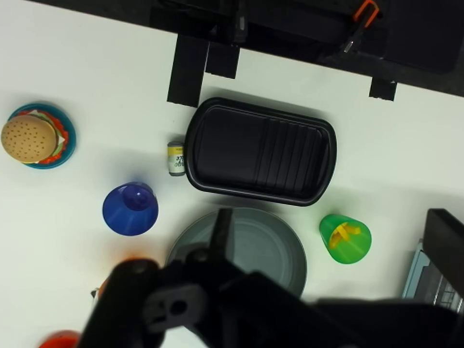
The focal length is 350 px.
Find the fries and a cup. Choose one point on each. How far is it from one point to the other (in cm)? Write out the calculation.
Fries: pixel (343, 232), depth ≈ 60.4 cm
Cup: pixel (351, 250), depth ≈ 59.8 cm
Offset across the image ≈ 3.1 cm
Depth offset = 60.4 − 59.8 = 0.6 cm
Straight-line distance = √(offset across the image² + depth offset²) = √(3.1² + 0.6²) = 3.2 cm
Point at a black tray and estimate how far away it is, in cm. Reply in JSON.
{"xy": [229, 145], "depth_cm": 60.7}
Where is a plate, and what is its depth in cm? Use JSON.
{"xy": [265, 241], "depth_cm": 64.7}
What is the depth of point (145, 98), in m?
0.57
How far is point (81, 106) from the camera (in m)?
0.56
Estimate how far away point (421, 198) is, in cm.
69.0
